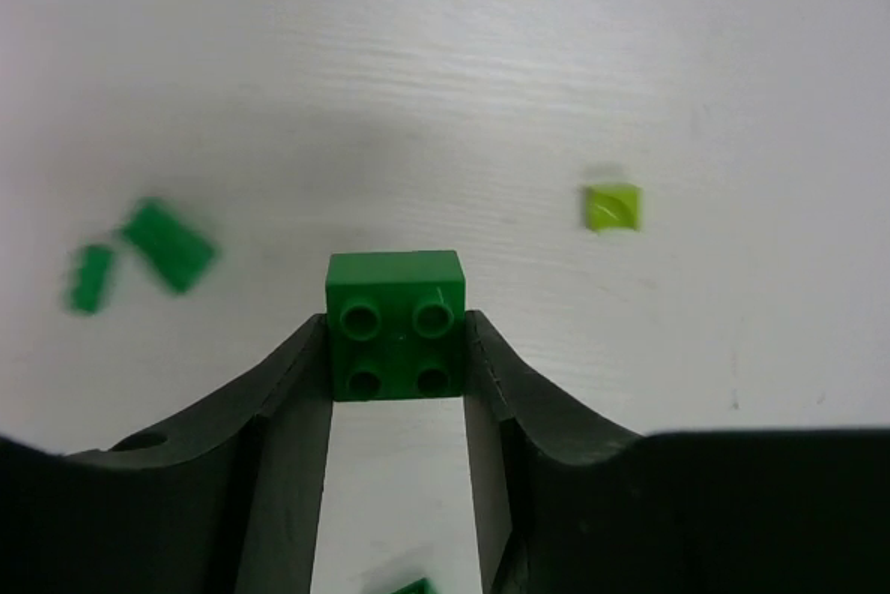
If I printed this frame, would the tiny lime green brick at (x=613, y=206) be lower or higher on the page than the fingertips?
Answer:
Higher
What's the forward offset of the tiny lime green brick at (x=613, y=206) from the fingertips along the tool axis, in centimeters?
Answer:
6.8 centimeters
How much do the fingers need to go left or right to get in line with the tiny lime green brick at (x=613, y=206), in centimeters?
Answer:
Right: 7.5 centimeters
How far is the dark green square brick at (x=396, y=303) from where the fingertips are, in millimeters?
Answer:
19 millimeters
